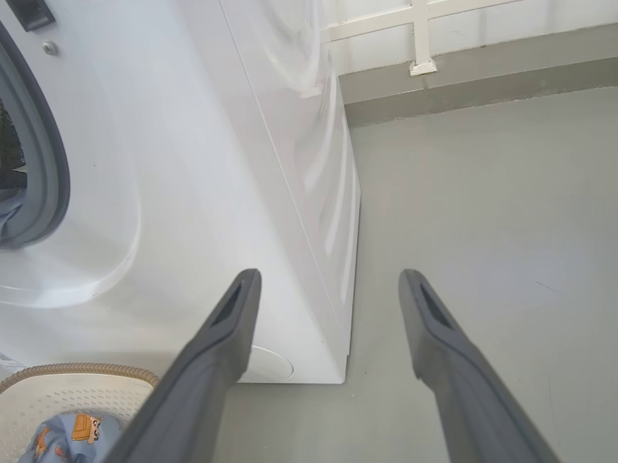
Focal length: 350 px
The range from the camera to the round cap near x=270, y=362 is 39.4 cm.
The low kerb near x=538, y=76 is at a depth of 78.0 cm.
From the lens, the surface at x=582, y=398 is about 35.0 cm away.
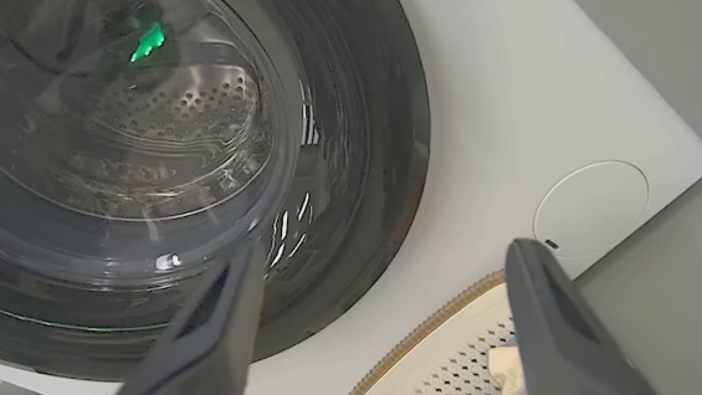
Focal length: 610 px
The range from the camera to the surface at x=686, y=237 is 52.4 cm.
The surface at x=460, y=152 is at a depth of 46.9 cm.
From the lens, the surface at x=334, y=357 is about 59.0 cm away.
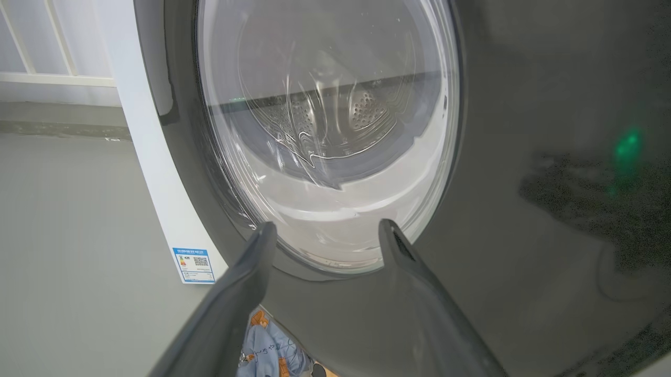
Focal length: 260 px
The range from the camera to the surface at x=133, y=213 is 74.1 cm.
The blue energy label near x=194, y=264 is at a depth of 50.7 cm.
From the lens, the surface at x=104, y=276 is about 55.8 cm away.
